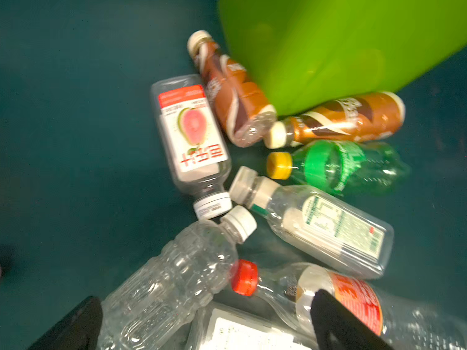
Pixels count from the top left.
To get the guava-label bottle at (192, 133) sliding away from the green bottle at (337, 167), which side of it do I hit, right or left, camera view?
right
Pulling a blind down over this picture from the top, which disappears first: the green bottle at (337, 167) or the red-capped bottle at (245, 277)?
the green bottle
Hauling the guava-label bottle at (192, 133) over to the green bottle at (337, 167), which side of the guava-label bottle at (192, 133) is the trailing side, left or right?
left
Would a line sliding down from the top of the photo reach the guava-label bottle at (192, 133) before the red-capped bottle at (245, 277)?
yes
